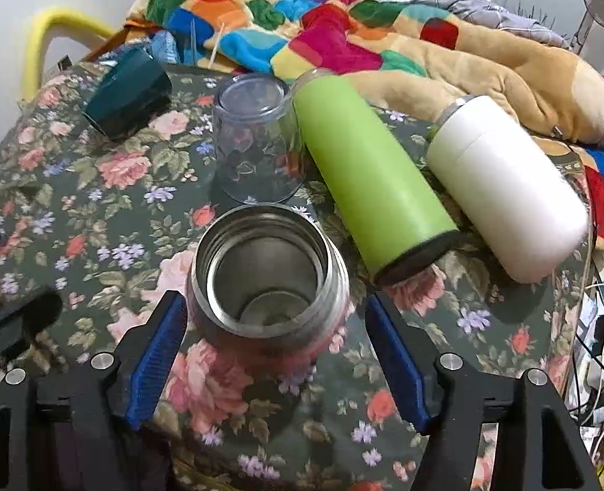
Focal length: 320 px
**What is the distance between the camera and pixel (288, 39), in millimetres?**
532 mm

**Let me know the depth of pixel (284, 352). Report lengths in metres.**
0.097 m

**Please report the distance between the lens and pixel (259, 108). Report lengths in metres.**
0.188 m

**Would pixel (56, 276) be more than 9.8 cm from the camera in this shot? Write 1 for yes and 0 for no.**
1

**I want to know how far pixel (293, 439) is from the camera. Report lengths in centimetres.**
17.9 cm

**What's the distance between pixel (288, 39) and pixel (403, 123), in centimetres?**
38.5 cm

